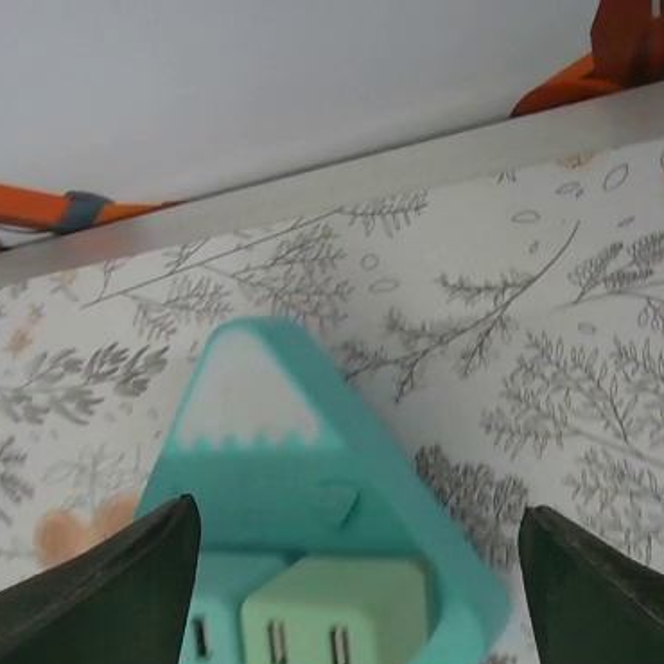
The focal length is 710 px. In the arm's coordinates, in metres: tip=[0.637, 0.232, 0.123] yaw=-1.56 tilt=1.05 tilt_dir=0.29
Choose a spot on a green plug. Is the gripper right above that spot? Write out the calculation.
Green plug: pixel (332, 632)
Spot straight below the gripper: (493, 515)
Offset right in the picture: about -0.018 m
Offset up in the picture: about -0.029 m
Picture right, in the arm's axes = (cos(yaw), sin(yaw)) = (cos(-1.56), sin(-1.56)) = (0.011, -1.000)
Picture up, in the arm's axes = (-sin(yaw), cos(yaw)) = (1.000, 0.011)
Move = offset right * picture right + offset up * picture up = -0.018 * (0.011, -1.000) + (-0.029) * (1.000, 0.011) = (-0.029, 0.018) m
Target = tip + move = (0.637, 0.232) + (-0.029, 0.018) = (0.608, 0.250) m
Distance to move = sqrt((-0.029)^2 + 0.018^2) = 0.034 m
Lined up (within 0.02 m)? 0.034 >= 0.02, so no
